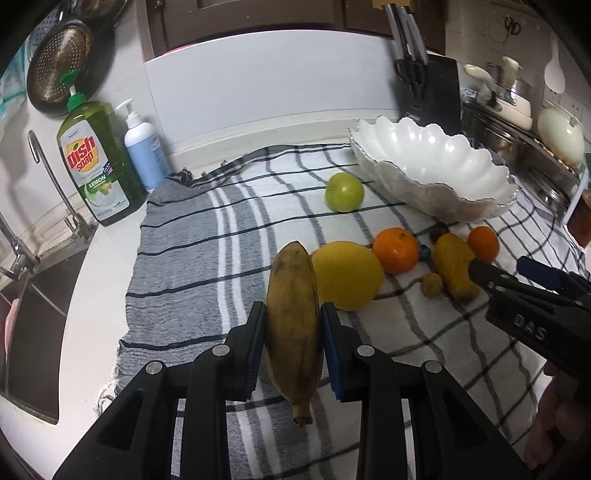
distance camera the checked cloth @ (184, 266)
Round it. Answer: Roughly 9in.
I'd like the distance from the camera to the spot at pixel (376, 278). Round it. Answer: Roughly 7in.
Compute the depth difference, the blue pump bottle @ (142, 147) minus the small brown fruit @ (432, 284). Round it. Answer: Roughly 4in.
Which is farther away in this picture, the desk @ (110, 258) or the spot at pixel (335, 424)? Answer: The desk @ (110, 258).
